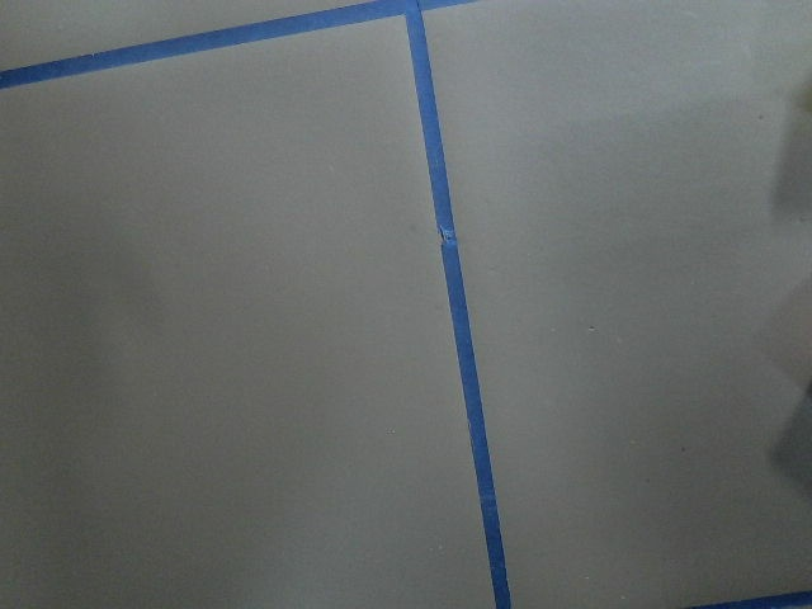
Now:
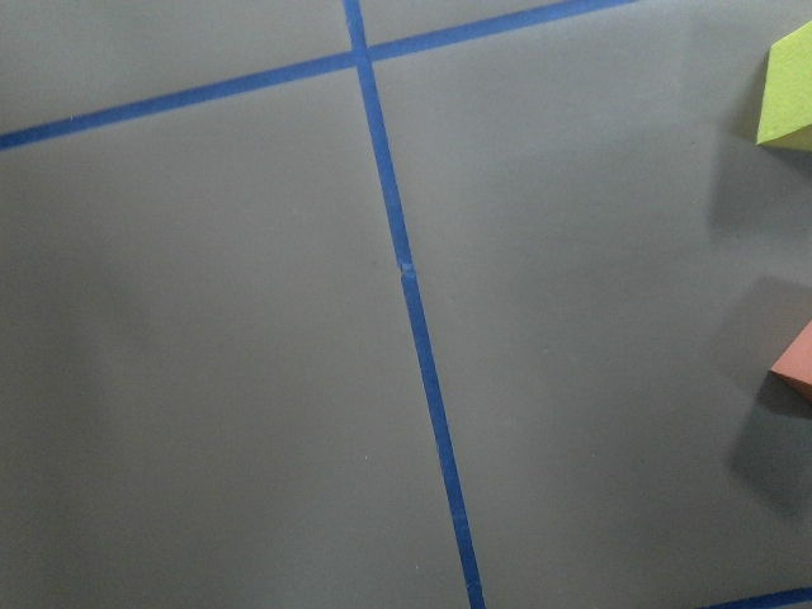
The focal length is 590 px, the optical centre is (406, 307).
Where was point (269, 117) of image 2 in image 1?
[308, 64]
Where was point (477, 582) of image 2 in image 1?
[502, 565]
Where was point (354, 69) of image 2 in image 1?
[402, 16]
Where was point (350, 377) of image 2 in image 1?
[382, 348]
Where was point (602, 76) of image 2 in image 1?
[669, 38]
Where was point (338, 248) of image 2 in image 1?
[375, 210]
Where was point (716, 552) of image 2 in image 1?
[750, 545]
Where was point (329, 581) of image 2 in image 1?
[349, 558]
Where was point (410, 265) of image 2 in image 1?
[451, 232]
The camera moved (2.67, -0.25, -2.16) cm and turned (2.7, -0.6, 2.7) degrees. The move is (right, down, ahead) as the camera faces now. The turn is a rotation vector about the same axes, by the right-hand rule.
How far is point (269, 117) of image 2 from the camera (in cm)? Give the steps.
Same point in image 1: (308, 64)
Lens distortion: small
Corrected for the turn = (308, 64) rotated by (-2.7, 0.6, -2.7) degrees = (306, 101)
Parallax in x = 306 - 269 = 37 px
Pixels from centre = 306 - 406 = -100 px
Depth = (focal length · move right - pixels from centre · move ahead) / parallax = (590 · 2.67 - (-100) · (-2.16)) / 37 = (1575.3 - 216) / 37 = 1359.3 / 37 = 36.7 cm
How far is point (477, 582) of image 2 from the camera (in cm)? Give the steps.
Same point in image 1: (502, 565)
Lens distortion: small
Corrected for the turn = (502, 565) rotated by (-2.7, 0.6, -2.7) degrees = (524, 594)
Parallax in x = 524 - 477 = 47 px
Pixels from centre = 524 - 406 = 118 px
Depth = (focal length · move right - pixels from centre · move ahead) / parallax = (590 · 2.67 - 118 · (-2.16)) / 47 = (1575.3 - (-254.88)) / 47 = 1830.18 / 47 = 38.9 cm
